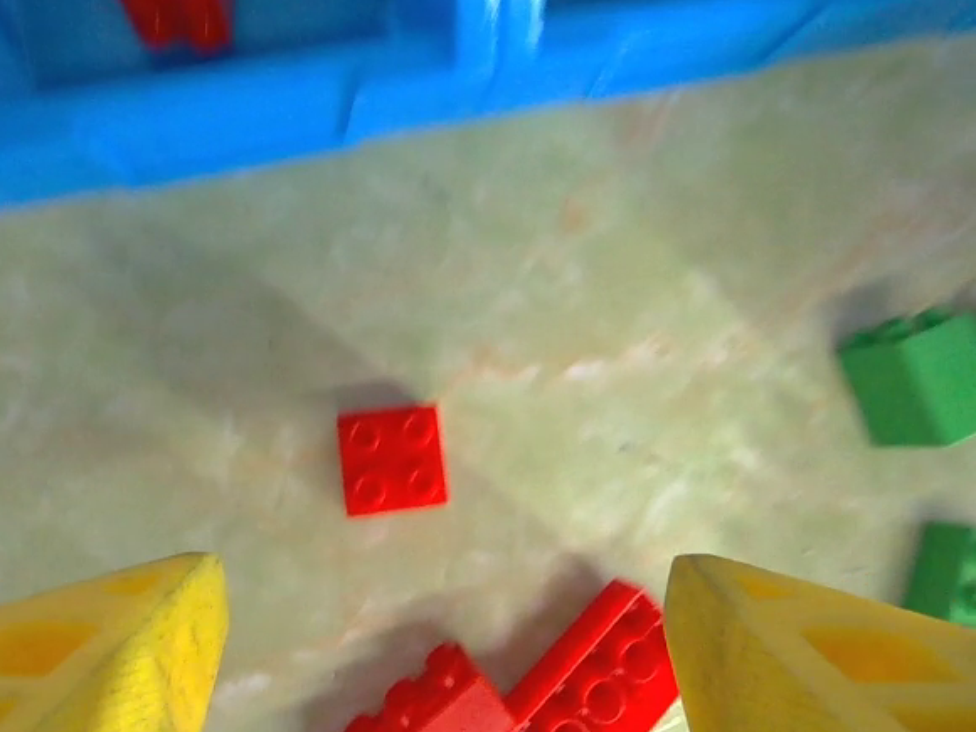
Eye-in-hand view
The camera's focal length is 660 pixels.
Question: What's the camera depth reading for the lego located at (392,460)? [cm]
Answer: Approx. 20.1 cm.

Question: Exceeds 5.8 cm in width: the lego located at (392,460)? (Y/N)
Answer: N.

